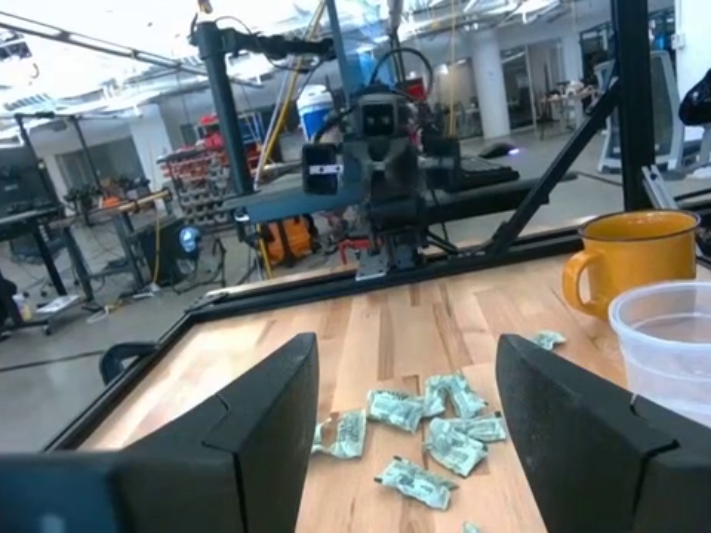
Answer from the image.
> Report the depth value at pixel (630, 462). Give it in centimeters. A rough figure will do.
6 cm
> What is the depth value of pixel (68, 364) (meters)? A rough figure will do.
2.62 m
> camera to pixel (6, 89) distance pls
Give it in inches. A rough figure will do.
144 in
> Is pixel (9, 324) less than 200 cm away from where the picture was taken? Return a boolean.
false
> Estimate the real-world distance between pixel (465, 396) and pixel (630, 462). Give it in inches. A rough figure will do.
12 in
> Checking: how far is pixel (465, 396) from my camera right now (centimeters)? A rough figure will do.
35 cm
